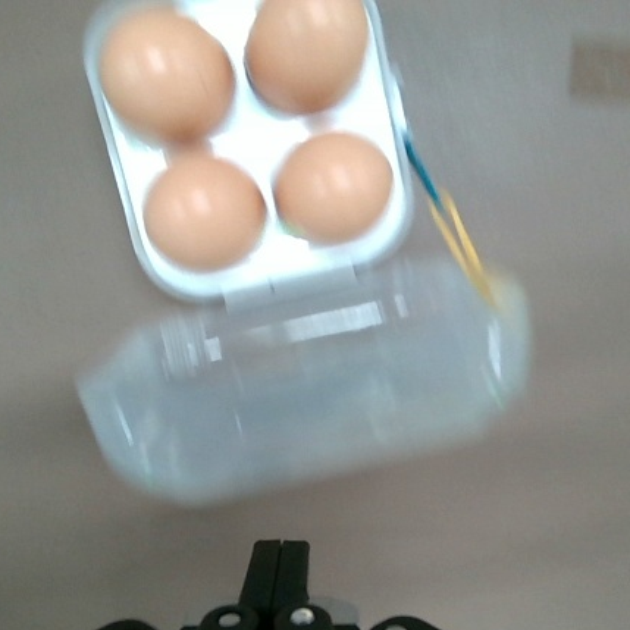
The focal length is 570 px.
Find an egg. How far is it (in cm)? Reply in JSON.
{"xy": [304, 55], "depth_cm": 17.7}
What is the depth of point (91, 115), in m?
0.222
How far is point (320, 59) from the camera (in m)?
0.178
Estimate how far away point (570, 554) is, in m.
0.268
